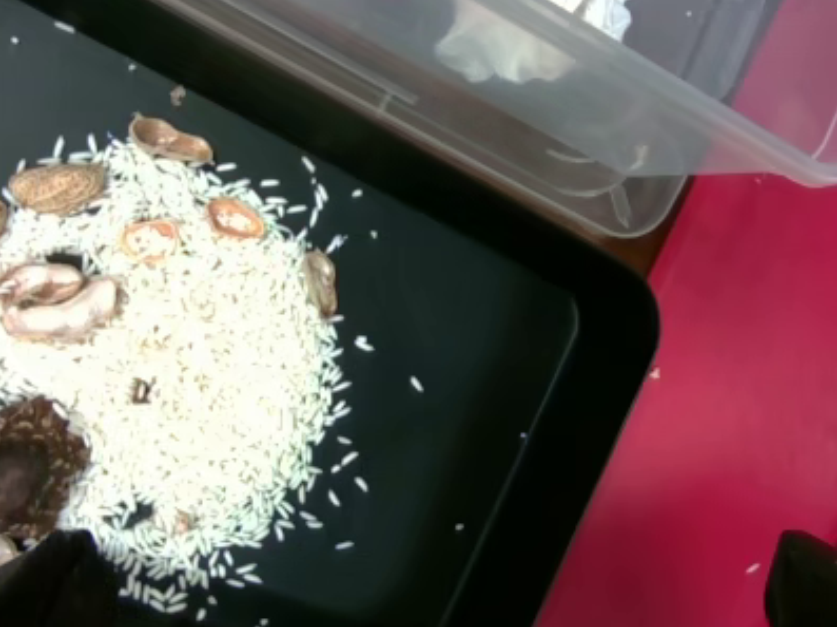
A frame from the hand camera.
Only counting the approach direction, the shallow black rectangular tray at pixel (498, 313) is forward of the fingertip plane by sixteen centimetres.
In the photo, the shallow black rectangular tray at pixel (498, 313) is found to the right of the gripper.
